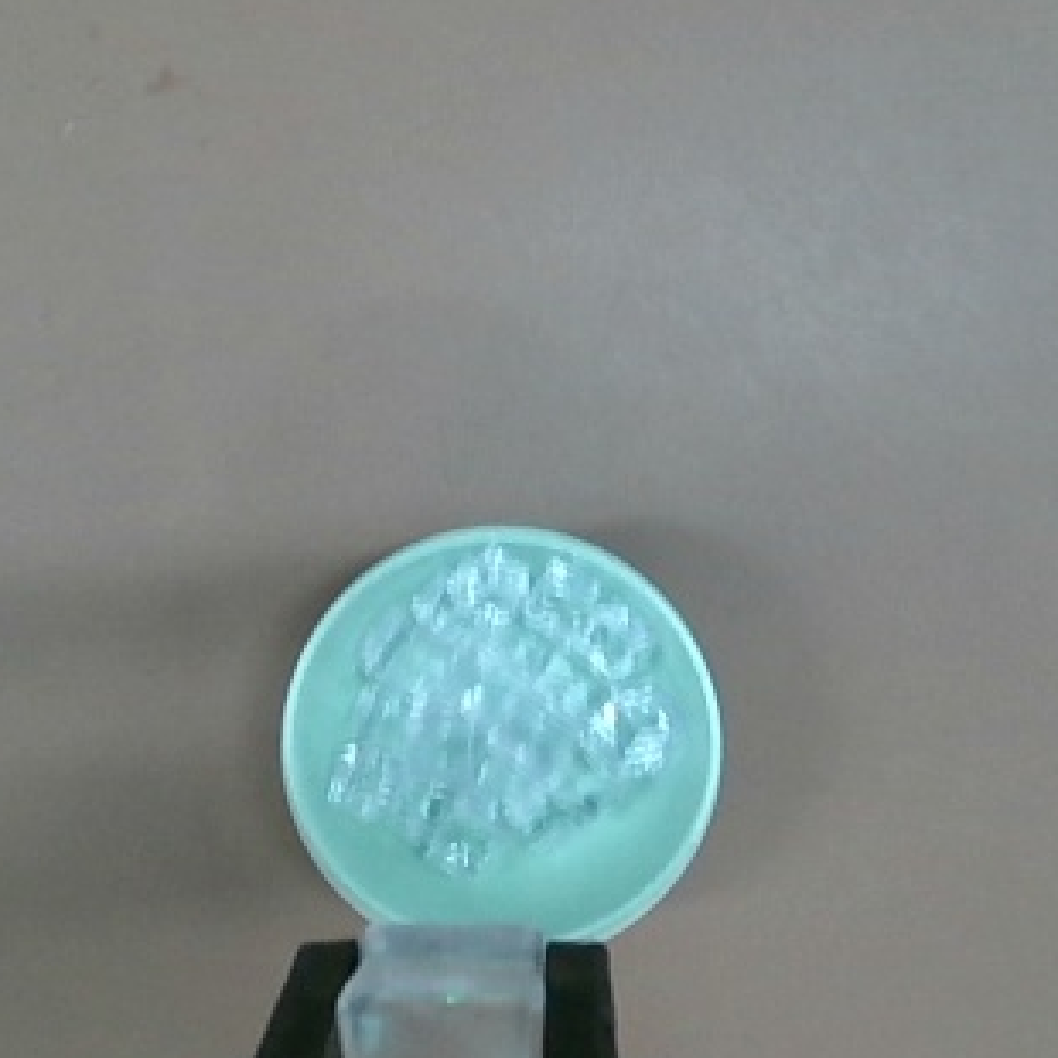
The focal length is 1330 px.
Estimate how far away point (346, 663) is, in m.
0.426
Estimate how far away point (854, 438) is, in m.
0.447
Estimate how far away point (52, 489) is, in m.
0.453
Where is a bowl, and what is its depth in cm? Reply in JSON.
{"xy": [319, 735], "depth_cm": 42.1}
